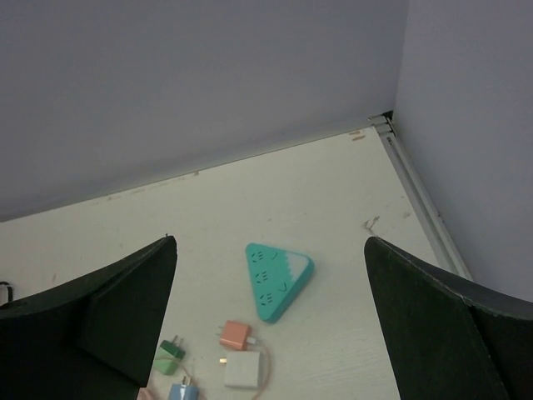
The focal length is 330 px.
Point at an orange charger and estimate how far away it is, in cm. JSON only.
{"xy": [236, 336], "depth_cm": 55.3}
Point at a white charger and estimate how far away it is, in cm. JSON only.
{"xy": [244, 370], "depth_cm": 51.8}
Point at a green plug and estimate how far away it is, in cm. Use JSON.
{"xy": [169, 356], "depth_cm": 55.7}
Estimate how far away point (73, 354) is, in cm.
7.2
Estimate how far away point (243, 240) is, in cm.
68.1
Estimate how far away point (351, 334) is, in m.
0.545
